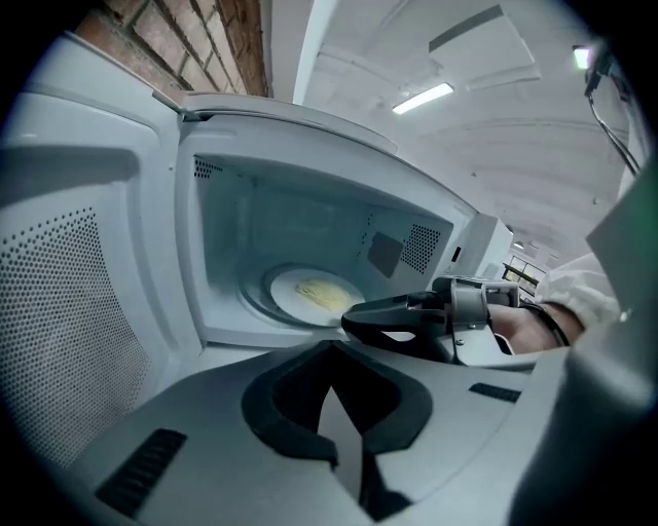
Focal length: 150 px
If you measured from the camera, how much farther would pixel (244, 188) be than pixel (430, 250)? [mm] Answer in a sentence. Depth difference is 61 millimeters.
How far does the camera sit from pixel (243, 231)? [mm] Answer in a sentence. It's about 322 millimeters away.
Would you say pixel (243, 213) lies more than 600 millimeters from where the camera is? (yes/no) No
